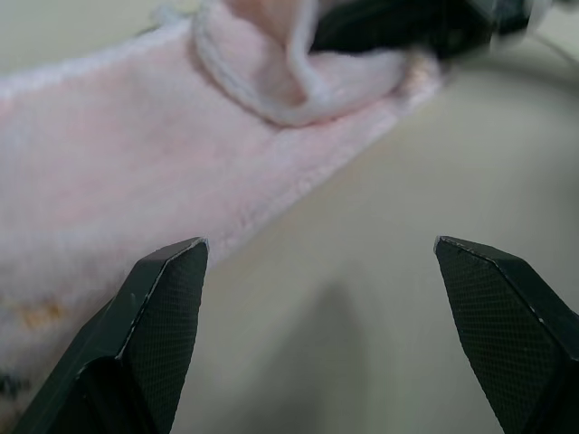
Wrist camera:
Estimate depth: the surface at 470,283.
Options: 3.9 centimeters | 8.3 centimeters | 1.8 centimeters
8.3 centimeters
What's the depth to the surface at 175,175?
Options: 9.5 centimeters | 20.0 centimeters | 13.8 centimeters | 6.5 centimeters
13.8 centimeters
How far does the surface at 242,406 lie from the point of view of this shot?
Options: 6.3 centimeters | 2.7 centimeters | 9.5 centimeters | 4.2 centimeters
9.5 centimeters
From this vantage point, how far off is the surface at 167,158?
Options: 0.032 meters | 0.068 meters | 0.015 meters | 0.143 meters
0.143 meters
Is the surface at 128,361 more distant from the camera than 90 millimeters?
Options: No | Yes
No
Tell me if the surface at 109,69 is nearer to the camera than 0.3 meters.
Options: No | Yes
Yes
